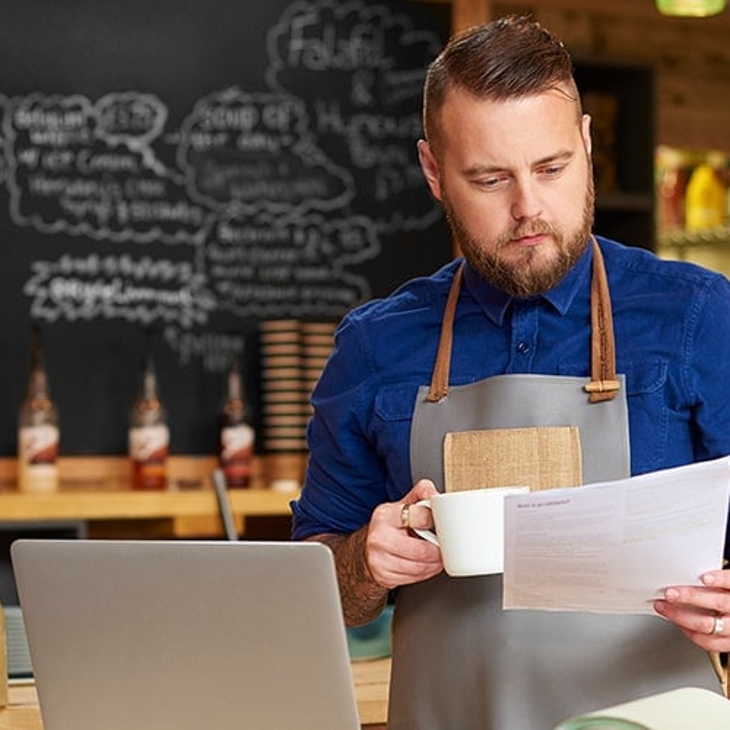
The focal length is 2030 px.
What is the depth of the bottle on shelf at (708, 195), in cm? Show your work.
Edge pixels: (706, 160), (705, 230)
Actual span ≈ 23.5 cm
Span in pixels = √((706 - 705)² + (230 - 160)²) = 70 px
Depth = focal length × actual span / span in pixels = 2030 × 23.5 / 70 = 681.5 cm
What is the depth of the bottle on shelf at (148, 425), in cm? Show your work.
Edge pixels: (148, 359), (148, 490)
Actual span ≈ 32.9 cm
Span in pixels = 490 - 359 = 131 px
Depth = focal length × actual span / span in pixels = 2030 × 32.9 / 131 = 509.8 cm
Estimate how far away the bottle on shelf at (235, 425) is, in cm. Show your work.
Edge pixels: (236, 361), (239, 489)
Actual span ≈ 33.1 cm
Span in pixels = √((239 - 236)² + (489 - 361)²) = 128 px
Depth = focal length × actual span / span in pixels = 2030 × 33.1 / 128 = 524.9 cm
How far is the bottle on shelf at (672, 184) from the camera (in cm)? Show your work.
Edge pixels: (672, 146), (672, 232)
Actual span ≈ 29.7 cm
Span in pixels = 232 - 146 = 86 px
Depth = focal length × actual span / span in pixels = 2030 × 29.7 / 86 = 701.1 cm
